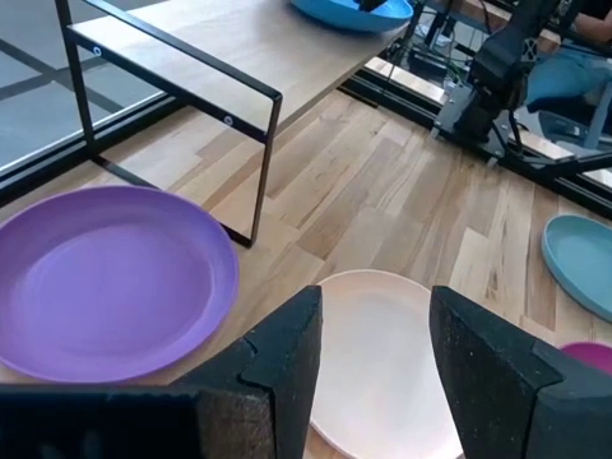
Query: how far is the peach plate at (380,357) in front of gripper along the direction its pointing
[cm] Number only.
Result: 22.3
Query: Which way in the onboard image, up or down, gets the tool pointing at the peach plate at (380,357)?
Result: down
